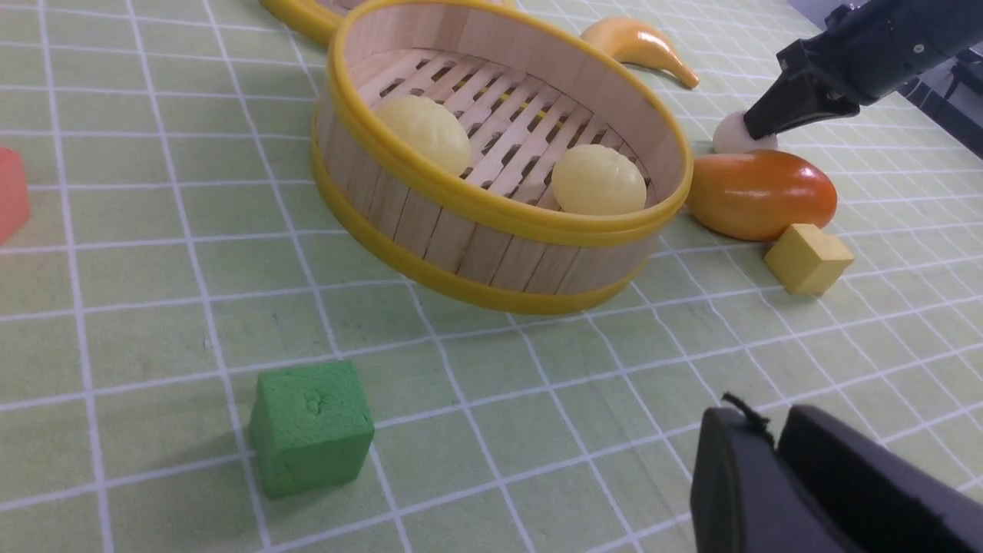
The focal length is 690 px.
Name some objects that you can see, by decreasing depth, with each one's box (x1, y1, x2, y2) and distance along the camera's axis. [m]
- orange banana: [581, 17, 700, 89]; 0.604 m
- round wooden steamer basket: [313, 0, 693, 314]; 0.480 m
- yellow block: [764, 224, 854, 295]; 0.450 m
- red block: [0, 147, 31, 243]; 0.290 m
- green block: [250, 362, 375, 499]; 0.245 m

